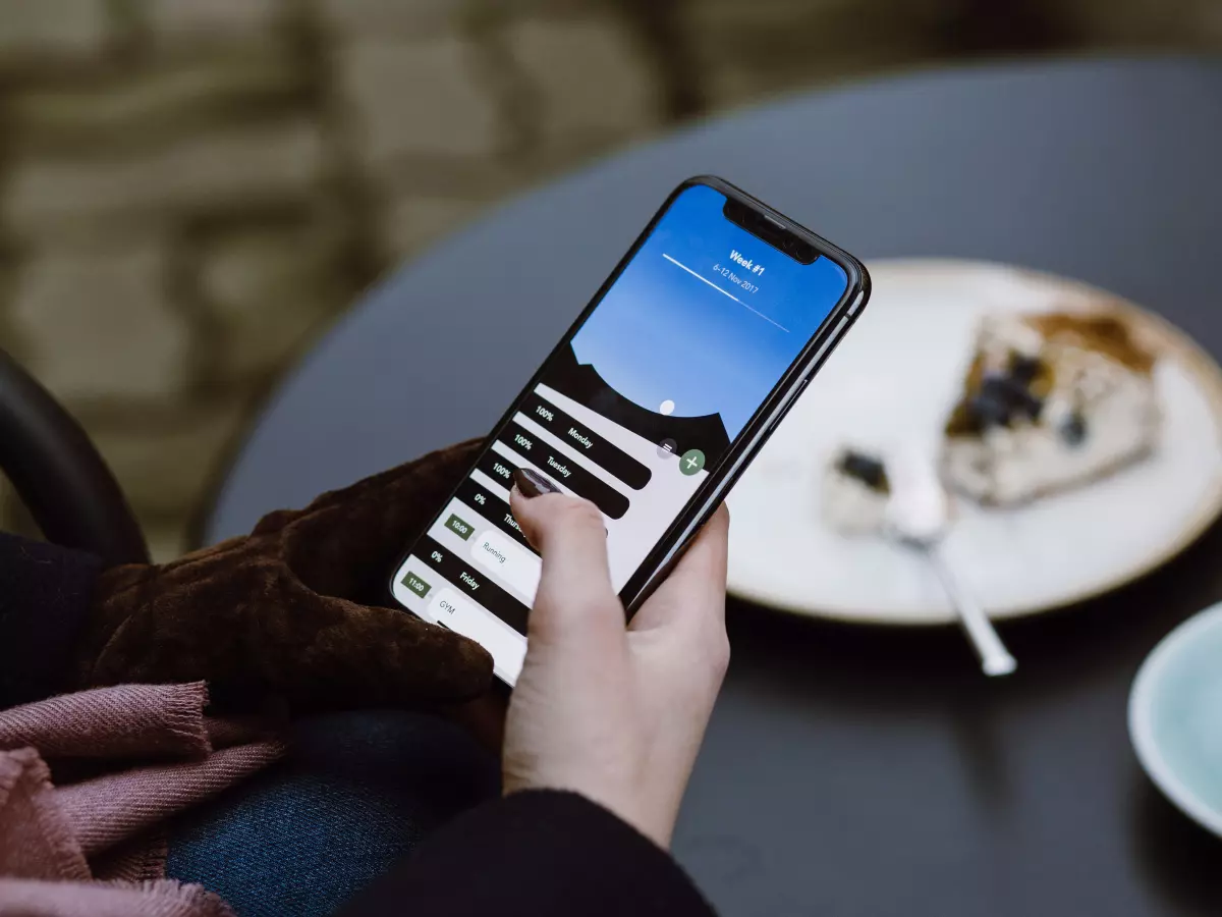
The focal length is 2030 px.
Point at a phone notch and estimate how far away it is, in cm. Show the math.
Pixel: (770, 230)
Endpoints: (726, 204), (817, 257)
Apparent size = √((817 - 726)² + (257 - 204)²) = 105 px
Actual size ≈ 2.9 cm
Distance from the camera = focal length · actual size / apparent size = 2030 · 2.9 / 105 = 56.1 cm
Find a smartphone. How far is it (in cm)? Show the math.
Pixel: (643, 408)
Endpoints: (441, 624), (804, 231)
Apparent size = √((804 - 441)² + (624 - 231)²) = 535 px
Actual size ≈ 14.8 cm
Distance from the camera = focal length · actual size / apparent size = 2030 · 14.8 / 535 = 56.2 cm
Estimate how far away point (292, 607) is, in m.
0.51
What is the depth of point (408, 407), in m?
0.72
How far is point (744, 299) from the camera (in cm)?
56.3
